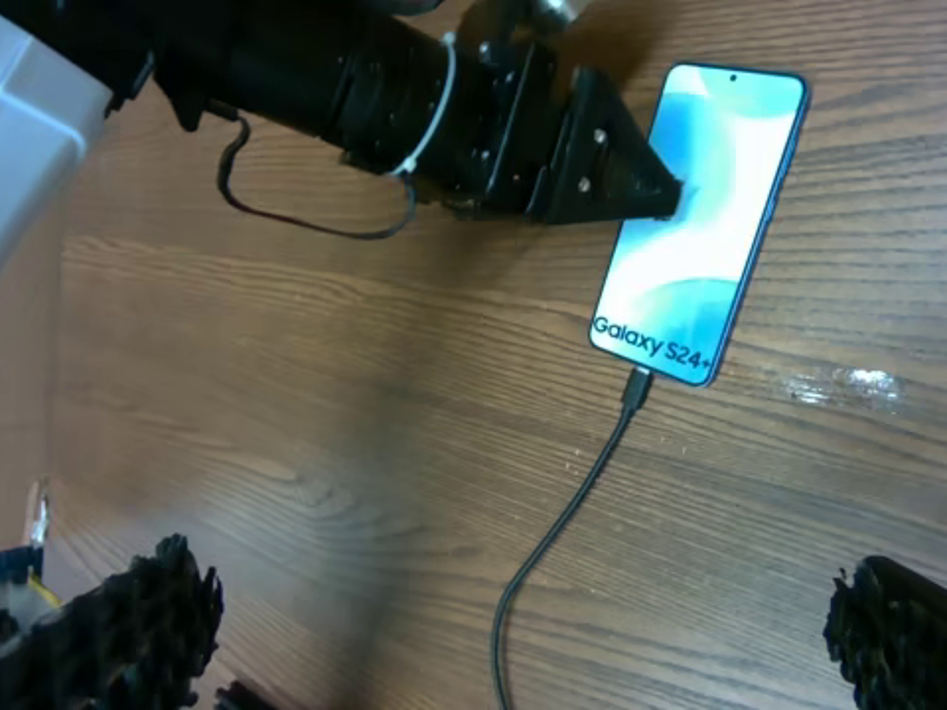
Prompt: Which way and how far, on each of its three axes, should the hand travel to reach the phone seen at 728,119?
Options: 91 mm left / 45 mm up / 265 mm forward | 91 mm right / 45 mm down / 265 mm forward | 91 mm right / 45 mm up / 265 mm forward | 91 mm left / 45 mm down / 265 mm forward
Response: 91 mm right / 45 mm up / 265 mm forward

